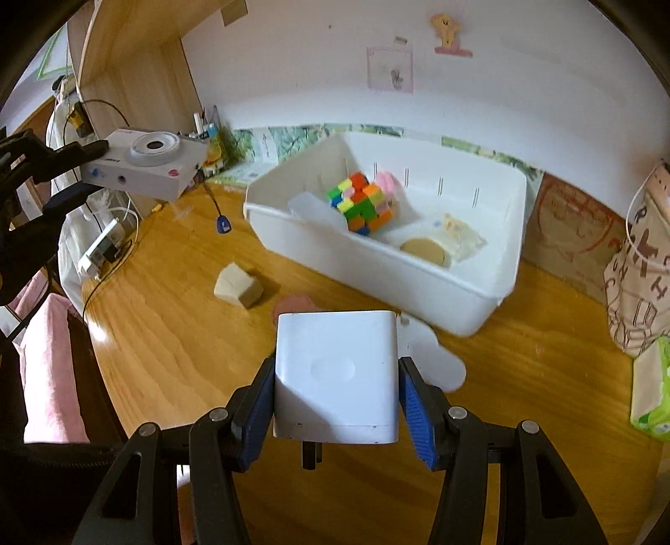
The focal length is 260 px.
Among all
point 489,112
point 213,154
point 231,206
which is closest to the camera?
point 489,112

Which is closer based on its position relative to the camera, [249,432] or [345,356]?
[249,432]

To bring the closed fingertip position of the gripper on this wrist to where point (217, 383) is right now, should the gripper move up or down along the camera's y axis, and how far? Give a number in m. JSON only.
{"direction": "down", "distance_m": 0.054}

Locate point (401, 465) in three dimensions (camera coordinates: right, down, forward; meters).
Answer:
(0.050, 0.137, 0.173)

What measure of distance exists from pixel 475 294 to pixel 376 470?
158 millimetres

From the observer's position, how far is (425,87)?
25.4 centimetres

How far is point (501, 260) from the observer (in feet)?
0.88

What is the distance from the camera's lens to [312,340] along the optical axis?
0.345 feet

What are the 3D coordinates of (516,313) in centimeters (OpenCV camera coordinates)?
(19.5, 1.9, 23.7)

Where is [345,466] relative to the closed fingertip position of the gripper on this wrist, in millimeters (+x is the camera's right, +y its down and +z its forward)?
(4, 102, 50)

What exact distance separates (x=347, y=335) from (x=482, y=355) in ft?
0.60

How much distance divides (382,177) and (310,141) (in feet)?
0.57

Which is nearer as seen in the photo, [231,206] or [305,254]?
[305,254]

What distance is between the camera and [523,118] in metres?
0.20

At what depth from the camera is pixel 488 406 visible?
0.19 m

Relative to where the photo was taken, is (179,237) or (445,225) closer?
(445,225)

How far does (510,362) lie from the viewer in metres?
0.21

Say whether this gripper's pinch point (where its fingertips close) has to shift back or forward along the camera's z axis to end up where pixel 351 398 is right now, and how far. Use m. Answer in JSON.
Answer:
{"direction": "back", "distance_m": 0.035}

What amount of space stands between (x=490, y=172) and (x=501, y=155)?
0.03m

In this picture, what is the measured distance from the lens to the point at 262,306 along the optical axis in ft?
0.95

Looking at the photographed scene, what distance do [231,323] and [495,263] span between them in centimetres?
32.5

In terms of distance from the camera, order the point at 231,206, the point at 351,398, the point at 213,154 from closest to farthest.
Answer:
the point at 351,398
the point at 231,206
the point at 213,154

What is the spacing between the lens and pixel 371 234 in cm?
33.4

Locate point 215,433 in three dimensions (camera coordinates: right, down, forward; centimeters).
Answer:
(-3.7, 4.1, 6.2)

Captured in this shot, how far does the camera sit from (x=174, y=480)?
2.10 inches

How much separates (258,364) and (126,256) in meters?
0.46

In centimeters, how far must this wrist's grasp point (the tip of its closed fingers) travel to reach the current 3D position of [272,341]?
15.0
